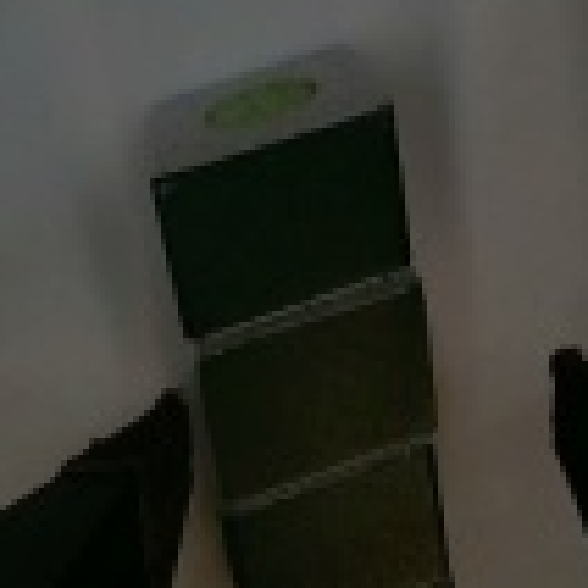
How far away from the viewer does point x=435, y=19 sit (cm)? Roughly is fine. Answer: 15 centimeters
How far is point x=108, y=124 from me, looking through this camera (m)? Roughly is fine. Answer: 0.16 meters
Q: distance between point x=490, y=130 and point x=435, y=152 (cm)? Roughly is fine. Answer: 1 centimeter
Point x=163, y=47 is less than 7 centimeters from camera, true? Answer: no
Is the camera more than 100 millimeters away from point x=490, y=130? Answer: yes
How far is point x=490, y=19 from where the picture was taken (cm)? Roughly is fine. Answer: 15 centimeters
